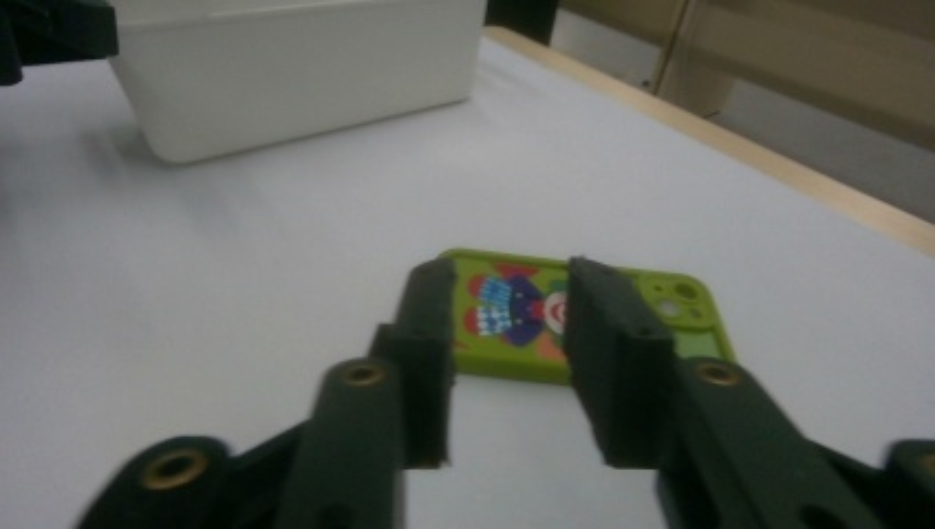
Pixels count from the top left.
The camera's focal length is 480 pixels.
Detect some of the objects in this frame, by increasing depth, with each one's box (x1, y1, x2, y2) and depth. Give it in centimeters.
- green toy phone: [441, 249, 734, 384], 23.9 cm
- white plastic bin: [110, 0, 485, 163], 29.8 cm

